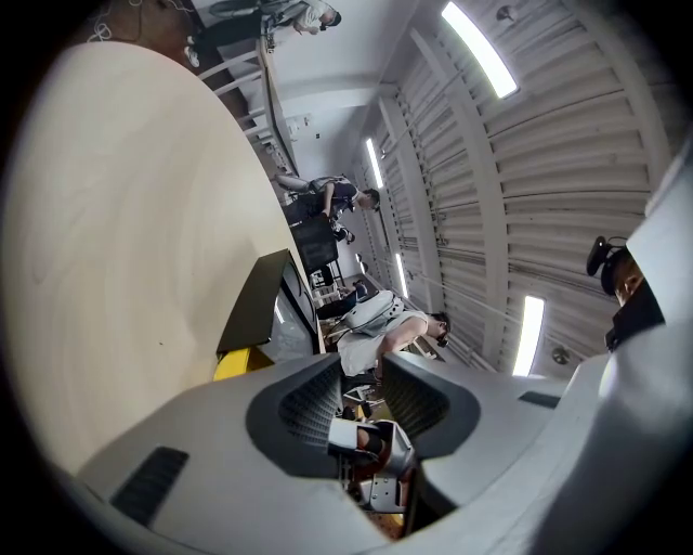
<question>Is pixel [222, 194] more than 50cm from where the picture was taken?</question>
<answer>no</answer>
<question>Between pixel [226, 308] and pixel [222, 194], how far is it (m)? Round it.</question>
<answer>0.22m</answer>
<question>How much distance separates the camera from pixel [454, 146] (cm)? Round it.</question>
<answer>173cm</answer>
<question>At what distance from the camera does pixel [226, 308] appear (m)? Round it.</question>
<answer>0.20m</answer>
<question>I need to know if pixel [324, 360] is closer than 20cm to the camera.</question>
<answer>yes</answer>
